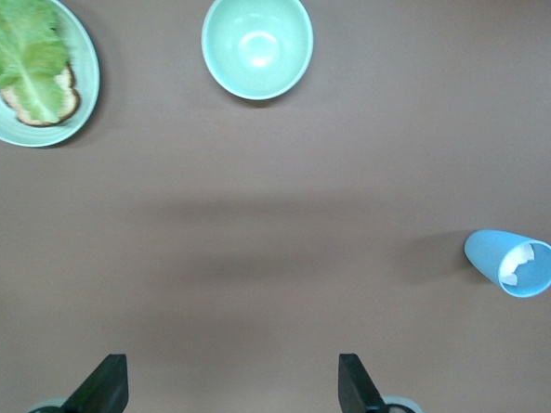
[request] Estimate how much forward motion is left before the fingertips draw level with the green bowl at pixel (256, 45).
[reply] 13.2 in
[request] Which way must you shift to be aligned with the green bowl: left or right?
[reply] right
